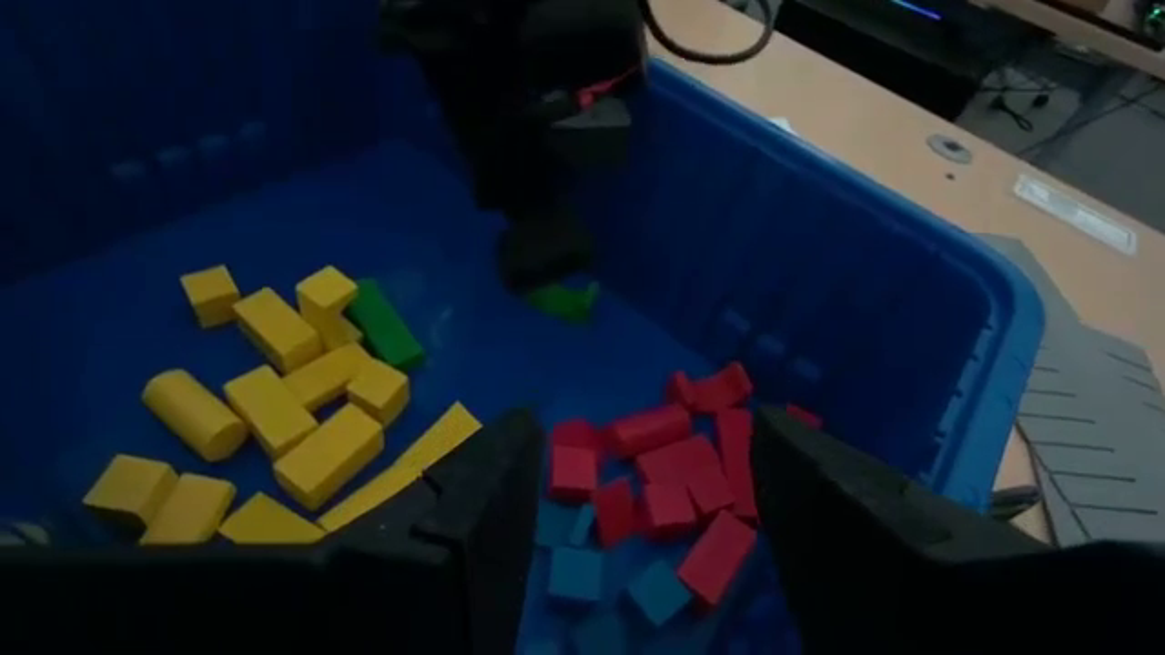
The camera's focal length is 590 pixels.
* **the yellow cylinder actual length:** 7cm
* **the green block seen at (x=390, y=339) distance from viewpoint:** 44cm
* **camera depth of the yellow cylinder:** 36cm
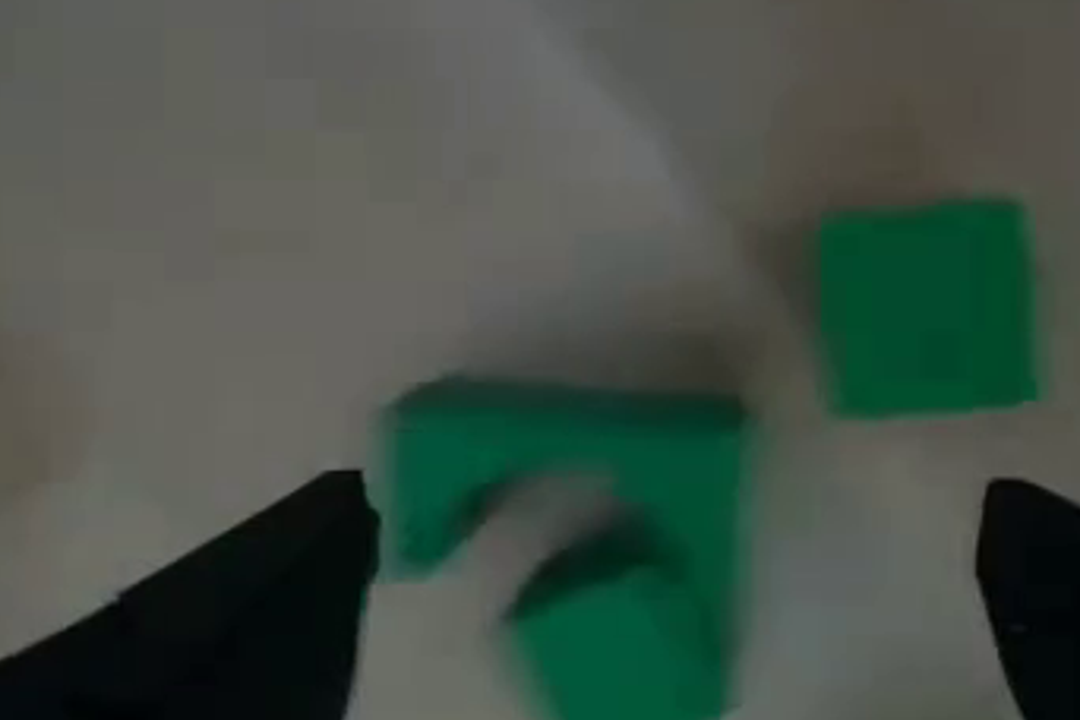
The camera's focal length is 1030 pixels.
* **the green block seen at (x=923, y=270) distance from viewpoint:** 14cm
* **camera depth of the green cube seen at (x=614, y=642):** 17cm
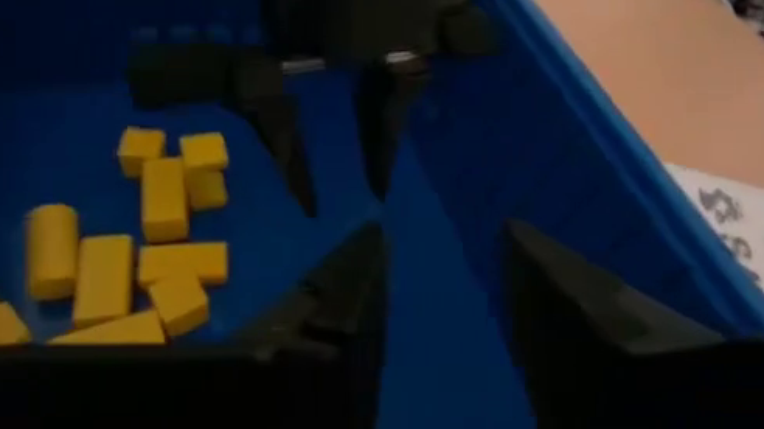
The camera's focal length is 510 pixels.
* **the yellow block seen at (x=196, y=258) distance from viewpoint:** 38cm
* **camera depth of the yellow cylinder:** 35cm
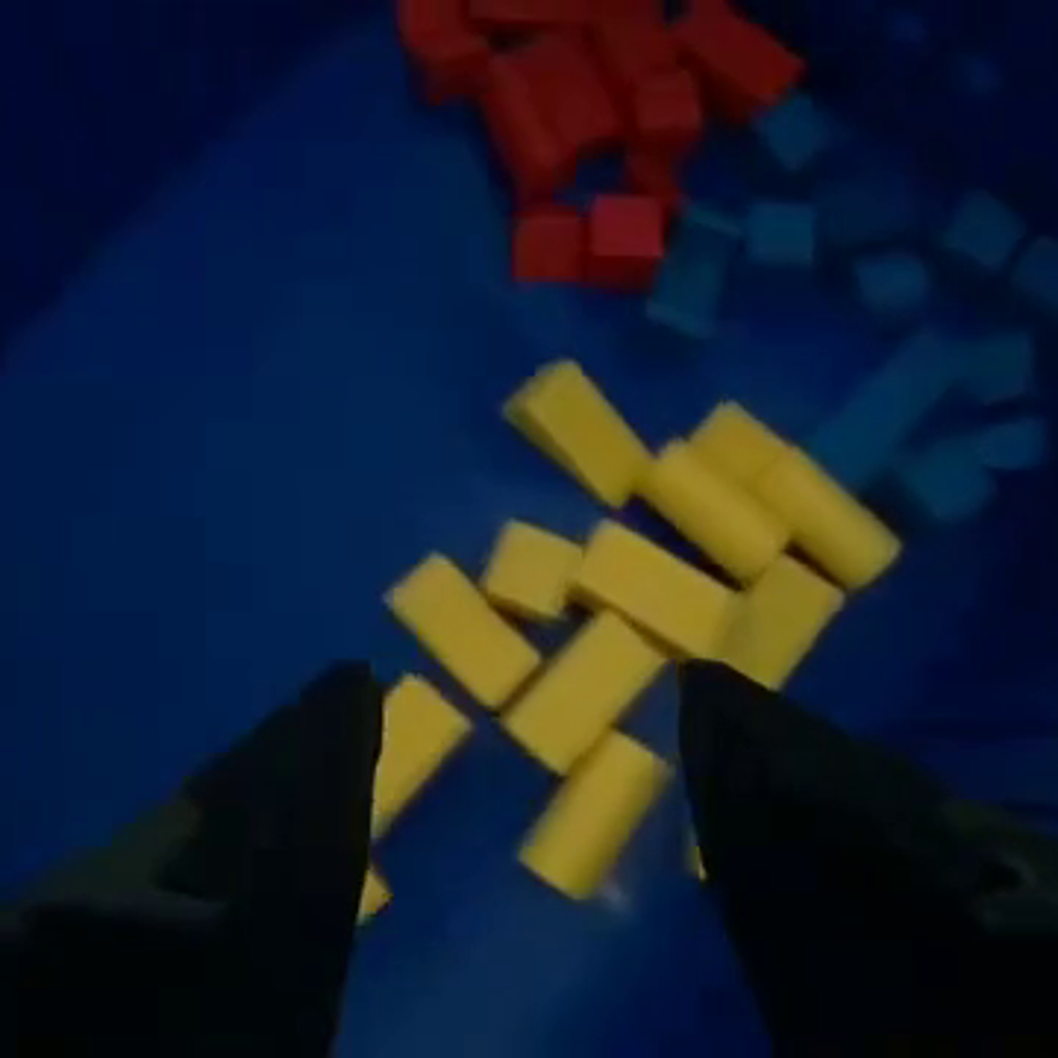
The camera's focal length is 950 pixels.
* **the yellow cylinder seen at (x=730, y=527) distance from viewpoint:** 39cm
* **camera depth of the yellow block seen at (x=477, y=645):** 38cm
